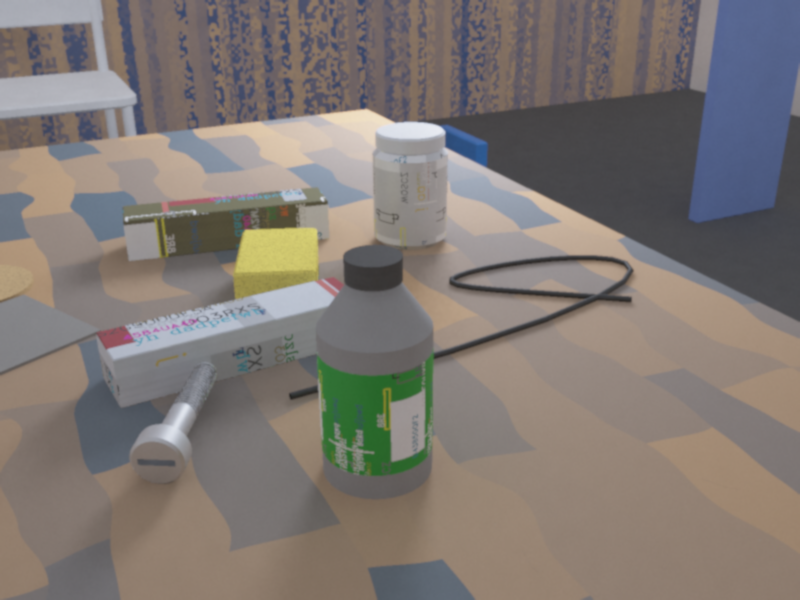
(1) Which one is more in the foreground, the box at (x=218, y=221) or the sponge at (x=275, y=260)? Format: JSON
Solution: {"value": "sponge"}
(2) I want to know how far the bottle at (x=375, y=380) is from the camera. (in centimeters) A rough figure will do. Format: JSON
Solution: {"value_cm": 43}
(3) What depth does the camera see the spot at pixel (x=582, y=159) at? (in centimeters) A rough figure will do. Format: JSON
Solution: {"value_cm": 334}
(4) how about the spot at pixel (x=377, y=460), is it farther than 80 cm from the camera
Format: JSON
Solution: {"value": false}
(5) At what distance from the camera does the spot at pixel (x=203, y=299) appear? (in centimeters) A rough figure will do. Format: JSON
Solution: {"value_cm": 69}
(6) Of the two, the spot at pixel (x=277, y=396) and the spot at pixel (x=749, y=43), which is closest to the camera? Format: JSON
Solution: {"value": "spot at pixel (x=277, y=396)"}
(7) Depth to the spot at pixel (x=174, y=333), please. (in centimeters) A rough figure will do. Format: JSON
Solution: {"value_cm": 56}
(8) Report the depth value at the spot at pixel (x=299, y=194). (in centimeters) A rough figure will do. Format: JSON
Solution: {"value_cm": 81}
